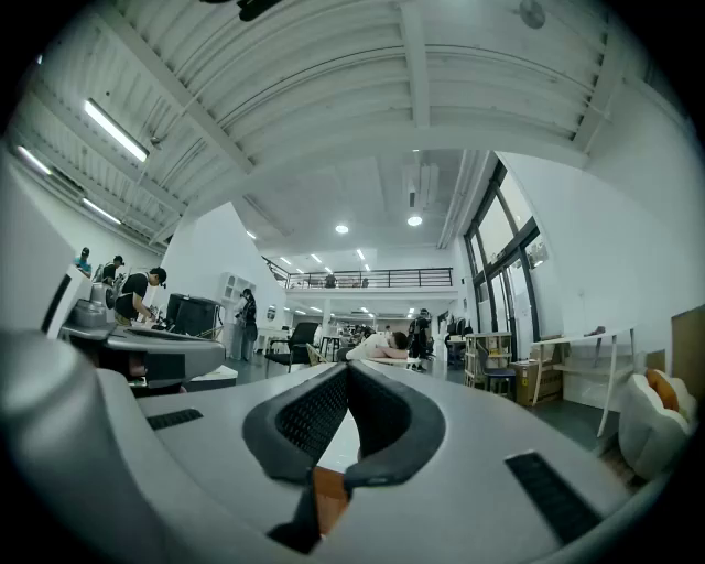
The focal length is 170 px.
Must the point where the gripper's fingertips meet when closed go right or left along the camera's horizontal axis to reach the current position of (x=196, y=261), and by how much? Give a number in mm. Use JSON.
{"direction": "left", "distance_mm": 3123}

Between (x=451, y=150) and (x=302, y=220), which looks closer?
(x=451, y=150)

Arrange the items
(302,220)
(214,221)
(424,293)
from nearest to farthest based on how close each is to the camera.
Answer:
(214,221), (424,293), (302,220)

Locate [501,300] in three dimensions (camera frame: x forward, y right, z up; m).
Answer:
(3.180, 3.651, -0.527)

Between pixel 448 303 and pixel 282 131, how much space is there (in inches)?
278.05

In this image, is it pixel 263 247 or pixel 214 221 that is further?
pixel 263 247

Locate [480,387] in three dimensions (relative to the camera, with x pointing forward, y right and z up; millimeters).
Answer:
(1648, 1746, -1465)

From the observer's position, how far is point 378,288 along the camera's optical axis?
6395 mm

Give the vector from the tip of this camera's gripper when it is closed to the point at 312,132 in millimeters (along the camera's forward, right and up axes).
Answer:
(1189, -373, 1487)

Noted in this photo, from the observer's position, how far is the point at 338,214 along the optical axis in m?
6.344

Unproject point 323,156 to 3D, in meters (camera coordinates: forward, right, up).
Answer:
(1.320, -0.255, 1.123)

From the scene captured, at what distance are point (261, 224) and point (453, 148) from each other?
26.190 ft

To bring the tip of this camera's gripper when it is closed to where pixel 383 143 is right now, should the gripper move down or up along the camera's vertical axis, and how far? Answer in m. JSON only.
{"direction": "up", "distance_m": 1.195}

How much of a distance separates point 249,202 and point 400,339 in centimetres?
718.6

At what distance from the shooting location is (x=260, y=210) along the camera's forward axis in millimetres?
6191

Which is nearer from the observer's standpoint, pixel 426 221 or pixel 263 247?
pixel 426 221

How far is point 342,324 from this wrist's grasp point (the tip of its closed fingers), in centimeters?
722.9

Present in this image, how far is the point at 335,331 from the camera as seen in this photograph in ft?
21.628

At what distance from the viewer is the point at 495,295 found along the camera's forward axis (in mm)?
3503

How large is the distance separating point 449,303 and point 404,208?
13.325 feet

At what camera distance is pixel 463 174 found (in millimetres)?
3268

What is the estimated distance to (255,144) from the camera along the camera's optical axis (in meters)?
1.400

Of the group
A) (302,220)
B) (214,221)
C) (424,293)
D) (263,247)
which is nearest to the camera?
(214,221)

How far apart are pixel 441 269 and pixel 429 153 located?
164.44 inches

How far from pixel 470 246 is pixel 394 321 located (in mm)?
4266

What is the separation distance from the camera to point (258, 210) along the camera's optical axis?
20.110 feet

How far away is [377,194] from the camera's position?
525.6 centimetres
